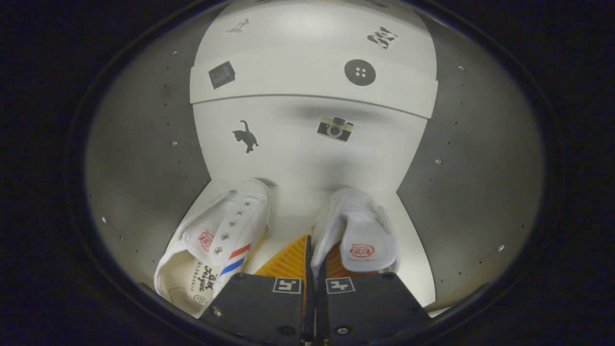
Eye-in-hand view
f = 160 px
Q: Estimate the true distance between pixel <314, 108> and pixel <300, 209>. Measure in cm.
A: 15.5
Q: Need the farther of pixel <302, 203> and pixel <311, 74> from the camera.
A: pixel <302, 203>
Q: distance from camera to pixel <314, 108>, in cm?
A: 16.6
Q: Say which is more distant from the camera: pixel <300, 209> or pixel <442, 141>.
A: pixel <300, 209>
Q: Is pixel <436, 217> less than 8 cm from the camera?
A: no
Q: What distance separates pixel <429, 209> from pixel <302, 203>, in cm?
A: 18.2
